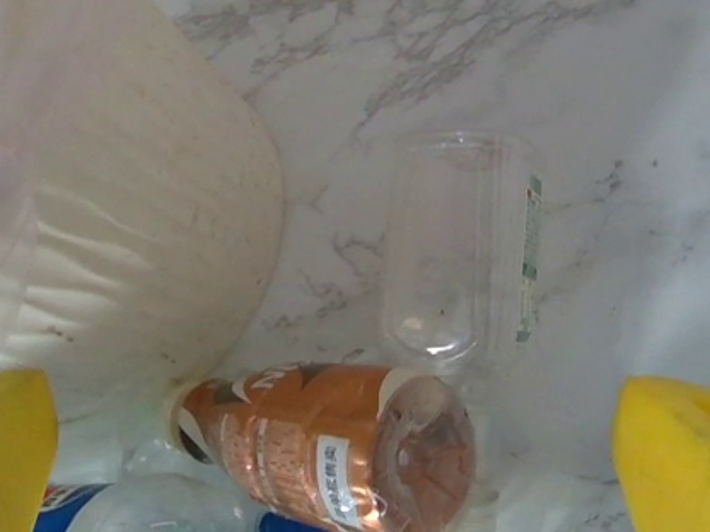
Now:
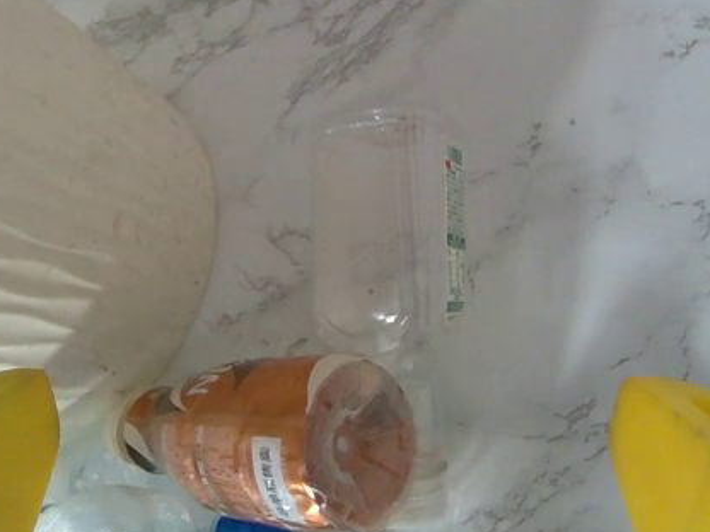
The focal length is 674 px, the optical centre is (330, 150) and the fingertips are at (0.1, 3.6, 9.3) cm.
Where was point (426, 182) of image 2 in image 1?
[507, 209]
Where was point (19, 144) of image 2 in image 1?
[119, 131]
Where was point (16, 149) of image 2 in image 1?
[115, 136]
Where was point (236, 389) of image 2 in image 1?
[304, 387]
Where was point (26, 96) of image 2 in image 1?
[129, 85]
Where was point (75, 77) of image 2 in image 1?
[171, 71]
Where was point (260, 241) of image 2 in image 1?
[324, 248]
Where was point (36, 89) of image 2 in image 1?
[138, 79]
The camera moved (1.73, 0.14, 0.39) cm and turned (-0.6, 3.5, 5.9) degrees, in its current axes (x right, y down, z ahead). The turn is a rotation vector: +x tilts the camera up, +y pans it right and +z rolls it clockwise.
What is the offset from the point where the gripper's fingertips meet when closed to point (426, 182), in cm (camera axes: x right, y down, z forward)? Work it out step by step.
In image 1: (507, 209)
Lens distortion: small
With the camera's turn undone = (507, 209) rotated by (0.6, -3.5, -5.9) degrees = (468, 185)
Disparity in x = 468 − 426 = 42 px
Pixels from centre = 468 − 330 = 138 px
Depth = (focal length × move right − pixels from centre × move ahead) / disparity = (674 × 1.73 − 138 × 0.39) / 42 = (1166.02 − 53.82) / 42 = 1112.2 / 42 = 26.5 cm
Right of the camera = (x − centre x) × depth / focal length = (426 − 330) × 26.5 / 674 = 3.8 cm
Down from the camera = (y − centre y) × depth / focal length = (182 − 150) × 26.5 / 674 = 1.3 cm
From the fingertips = (right, down, depth) − fingertips = (3.8, 1.3, 26.5) − (0.1, 3.6, 9.3) = (3.7, -2.3, 17.2) cm
Would closing now pinch that exact spot? no
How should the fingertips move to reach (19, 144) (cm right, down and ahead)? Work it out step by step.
In image 1: (119, 131)
Lens distortion: small
With the camera's turn undone = (119, 131) rotated by (0.6, -3.5, -5.9) degrees = (72, 148)
Disparity in x = 72 − 19 = 53 px
Pixels from centre = 72 − 330 = -258 px
Depth = (focal length × move right − pixels from centre × move ahead) / disparity = (674 × 1.73 − (-258) × 0.39) / 53 = (1166.02 − (-100.62)) / 53 = 1266.64 / 53 = 23.9 cm
Right of the camera = (x − centre x) × depth / focal length = (19 − 330) × 23.9 / 674 = -11.0 cm
Down from the camera = (y − centre y) × depth / focal length = (144 − 150) × 23.9 / 674 = -0.2 cm
From the fingertips = (right, down, depth) − fingertips = (-11.0, -0.2, 23.9) − (0.1, 3.6, 9.3) = (-11.1, -3.8, 14.6) cm
Would closing now pinch that exact spot? no
